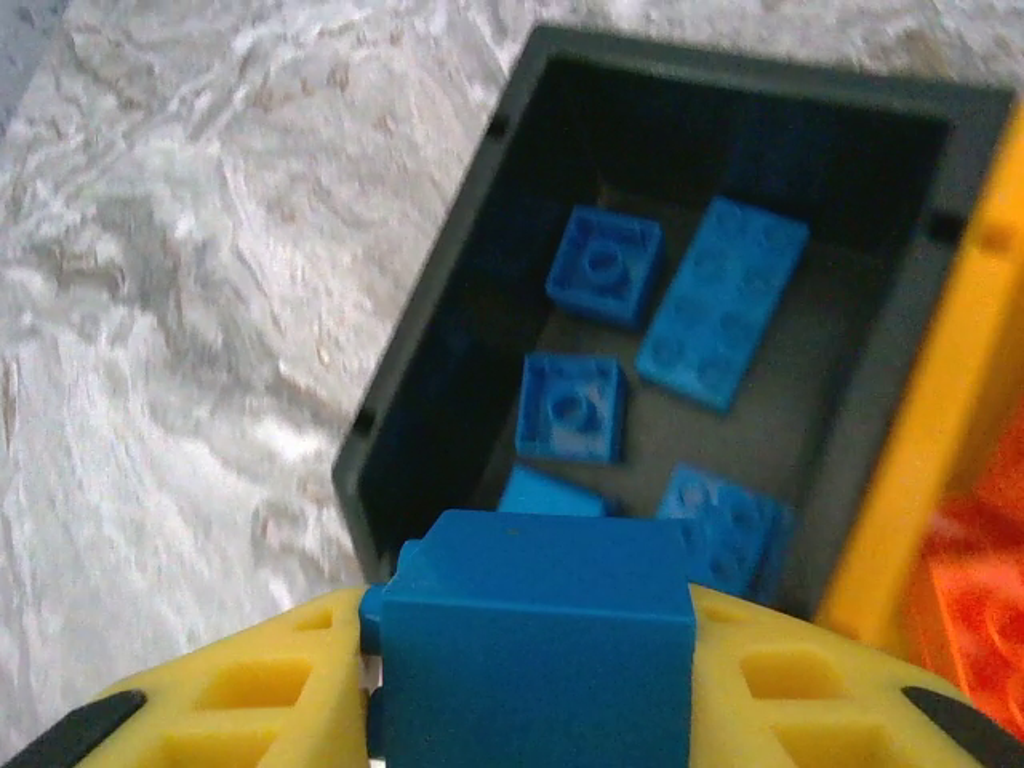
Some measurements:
<question>Give me the width of the blue lego at (709, 324), please.</question>
<answer>about 33 millimetres</answer>
<question>Report the longest visible dimension of the blue lego at (709, 324).</question>
<answer>about 65 millimetres</answer>
